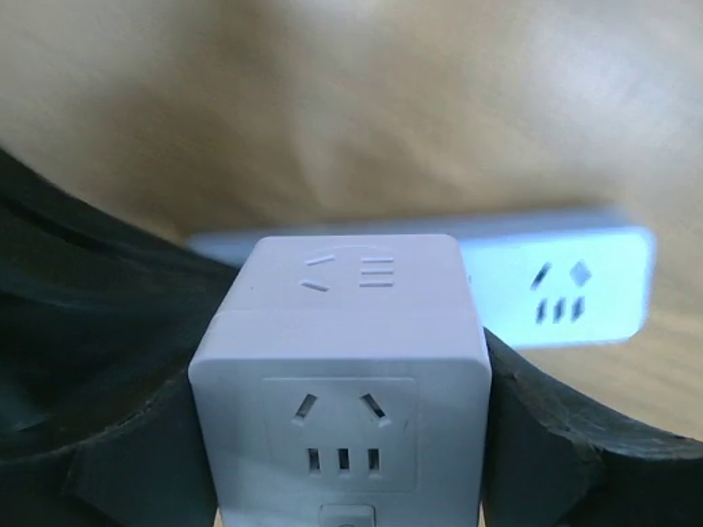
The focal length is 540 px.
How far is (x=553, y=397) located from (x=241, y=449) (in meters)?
0.062

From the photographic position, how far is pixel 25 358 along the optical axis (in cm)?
13.5

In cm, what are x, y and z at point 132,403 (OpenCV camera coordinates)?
(-3.7, 2.4, 9.2)

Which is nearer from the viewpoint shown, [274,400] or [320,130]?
[274,400]

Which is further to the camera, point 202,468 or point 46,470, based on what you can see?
point 202,468

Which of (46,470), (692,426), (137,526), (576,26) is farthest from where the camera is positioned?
(692,426)

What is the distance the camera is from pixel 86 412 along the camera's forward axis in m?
0.090

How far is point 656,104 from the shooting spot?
7.18 inches

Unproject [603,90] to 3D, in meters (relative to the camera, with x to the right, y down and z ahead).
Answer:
(0.087, -0.060, 0.182)

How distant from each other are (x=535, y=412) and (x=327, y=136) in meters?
0.139

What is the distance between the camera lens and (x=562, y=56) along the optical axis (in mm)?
179

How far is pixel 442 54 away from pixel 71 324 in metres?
0.141

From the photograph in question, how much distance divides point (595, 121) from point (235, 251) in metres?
0.138

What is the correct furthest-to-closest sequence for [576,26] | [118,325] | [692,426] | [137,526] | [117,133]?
1. [692,426]
2. [117,133]
3. [576,26]
4. [118,325]
5. [137,526]

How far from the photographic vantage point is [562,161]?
7.63 inches

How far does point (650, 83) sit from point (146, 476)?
0.626ft

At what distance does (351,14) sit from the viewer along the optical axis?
0.180 meters

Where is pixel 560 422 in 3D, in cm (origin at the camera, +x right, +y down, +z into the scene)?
(3.1, 2.4, 7.9)

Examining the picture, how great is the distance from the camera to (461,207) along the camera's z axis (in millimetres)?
205

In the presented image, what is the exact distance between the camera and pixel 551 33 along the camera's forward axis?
0.176 meters

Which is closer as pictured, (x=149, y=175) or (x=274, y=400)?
(x=274, y=400)

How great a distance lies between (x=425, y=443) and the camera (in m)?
0.105

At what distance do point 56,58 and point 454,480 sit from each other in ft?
0.636
